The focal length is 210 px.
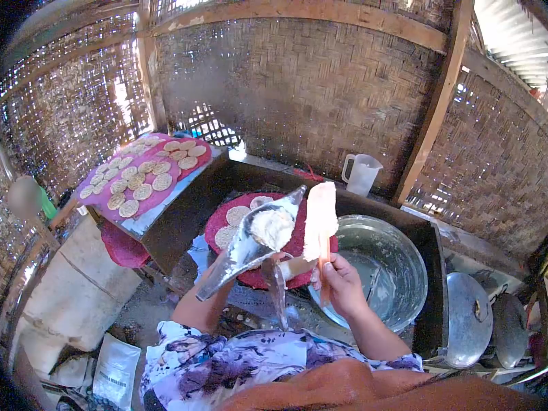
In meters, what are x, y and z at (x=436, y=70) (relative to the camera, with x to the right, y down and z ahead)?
(0.542, -0.466, 0.439)

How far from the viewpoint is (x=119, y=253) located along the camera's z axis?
739 mm

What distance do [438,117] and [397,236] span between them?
1.484ft

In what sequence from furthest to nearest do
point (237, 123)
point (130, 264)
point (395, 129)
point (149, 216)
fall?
point (237, 123)
point (130, 264)
point (395, 129)
point (149, 216)

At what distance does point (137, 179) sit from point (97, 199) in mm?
199

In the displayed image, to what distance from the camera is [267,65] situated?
72.8 centimetres

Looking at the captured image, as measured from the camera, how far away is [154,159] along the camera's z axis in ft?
2.524

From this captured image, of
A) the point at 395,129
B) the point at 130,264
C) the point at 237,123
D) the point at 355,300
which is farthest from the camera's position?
the point at 237,123

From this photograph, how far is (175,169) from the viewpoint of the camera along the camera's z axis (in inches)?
28.78

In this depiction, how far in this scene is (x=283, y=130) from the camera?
0.926 m

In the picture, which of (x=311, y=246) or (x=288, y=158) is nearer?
(x=311, y=246)

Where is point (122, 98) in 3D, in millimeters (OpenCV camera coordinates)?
(-935, -642, 907)

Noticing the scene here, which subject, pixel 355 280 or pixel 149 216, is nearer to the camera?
pixel 355 280

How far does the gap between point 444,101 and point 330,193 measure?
58.2 centimetres

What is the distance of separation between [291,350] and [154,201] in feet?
1.997

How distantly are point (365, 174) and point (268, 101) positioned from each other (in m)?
0.525

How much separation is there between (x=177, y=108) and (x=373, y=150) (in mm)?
1154

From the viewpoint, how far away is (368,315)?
29.2cm

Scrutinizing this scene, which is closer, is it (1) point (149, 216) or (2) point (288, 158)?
(1) point (149, 216)

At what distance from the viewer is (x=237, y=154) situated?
43.63 inches

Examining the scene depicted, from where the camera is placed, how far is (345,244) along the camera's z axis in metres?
0.797

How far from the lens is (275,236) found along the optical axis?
0.288m

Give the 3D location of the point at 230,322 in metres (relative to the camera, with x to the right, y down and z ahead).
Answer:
(-0.143, 0.367, 0.583)
